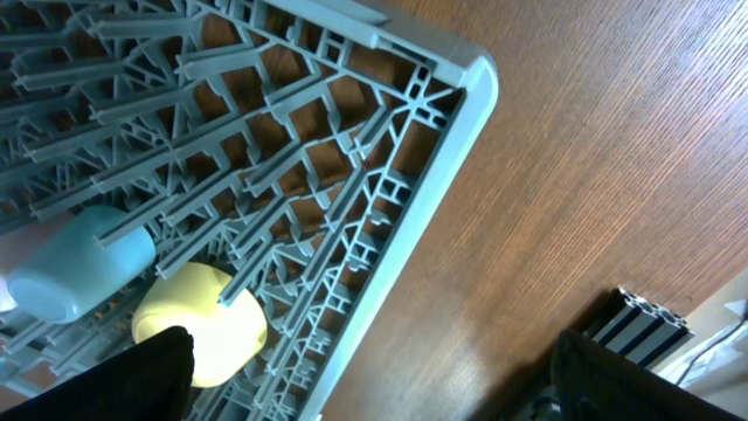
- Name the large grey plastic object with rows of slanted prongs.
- a dish rack
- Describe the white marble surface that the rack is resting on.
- The surface under the rack is not white marble; it is brown with a wood grain.
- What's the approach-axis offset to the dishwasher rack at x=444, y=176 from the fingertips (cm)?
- about 18.9 cm
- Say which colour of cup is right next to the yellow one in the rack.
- the light blue cup
